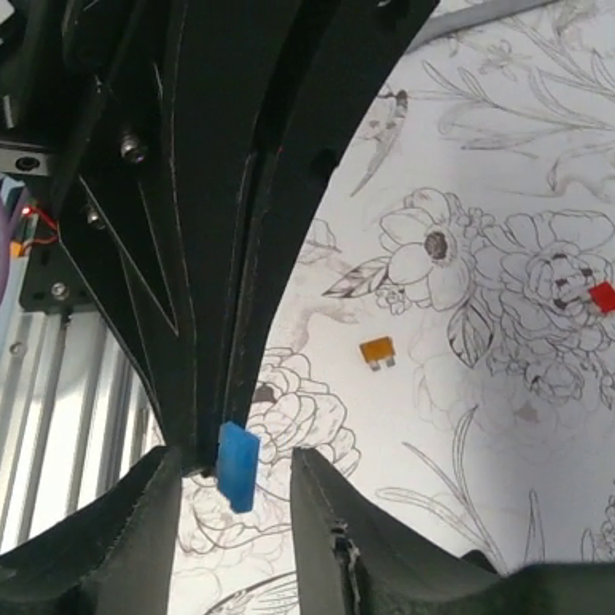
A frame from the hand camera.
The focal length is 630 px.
[request] With respect to the gripper, is the red fuse @ (606,298) located on the left or on the right? Return JSON.
[reply] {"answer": "right"}
[request] The orange fuse @ (375,351), relative to the gripper: left side or right side? Return JSON.
[reply] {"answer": "right"}
[request] How far is the small blue fuse @ (236,445) displaced sideways from the gripper fingers (centimeters)? Return JSON. Positive means left.
[reply] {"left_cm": -0.4}
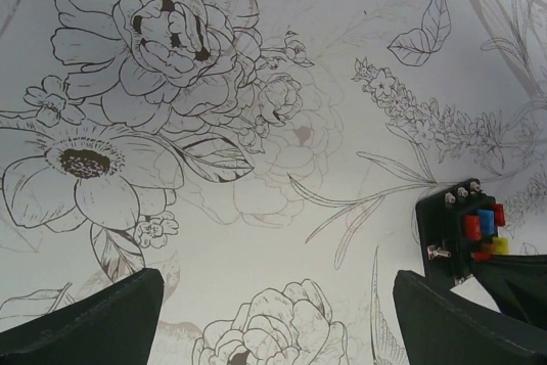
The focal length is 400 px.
[request] With respect to the gripper, is the yellow fuse @ (500,243) located on the left or on the right? Return JSON.
[reply] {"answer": "right"}
[request] The blue fuse @ (487,217), relative to the gripper: left side or right side? Return JSON.
[reply] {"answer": "right"}
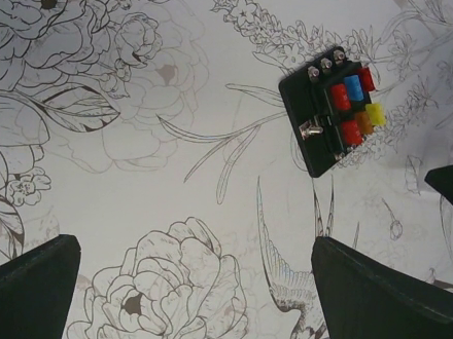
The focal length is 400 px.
[request] With respect to the gripper, is the blue fuse @ (355,91) located on the left or on the right? Return JSON.
[reply] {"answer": "right"}
[request] The small red fuse @ (364,73), relative to the gripper: left side or right side? Return JSON.
[reply] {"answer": "right"}
